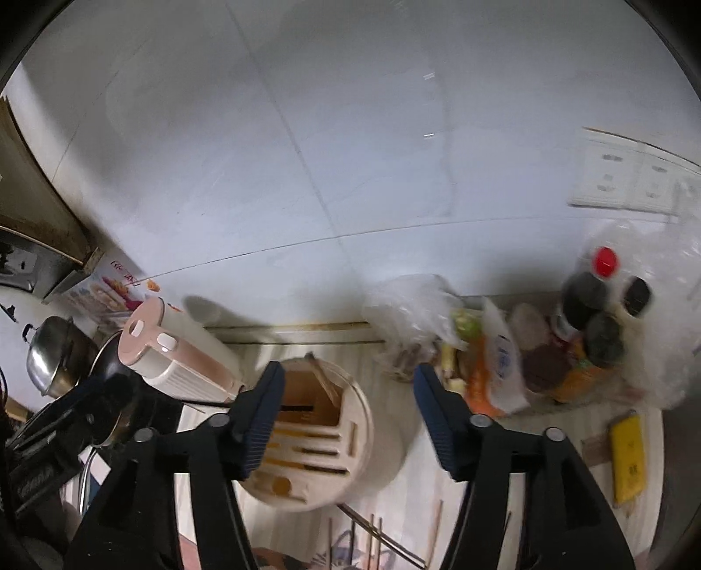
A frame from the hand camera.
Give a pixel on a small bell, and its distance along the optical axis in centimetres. no small bell in this image
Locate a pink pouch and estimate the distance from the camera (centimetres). not in frame
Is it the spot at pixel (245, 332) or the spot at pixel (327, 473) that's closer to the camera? the spot at pixel (327, 473)
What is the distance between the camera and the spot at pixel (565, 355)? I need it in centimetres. about 23.9 cm
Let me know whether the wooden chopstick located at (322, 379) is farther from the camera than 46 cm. nope
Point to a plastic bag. (412, 307)
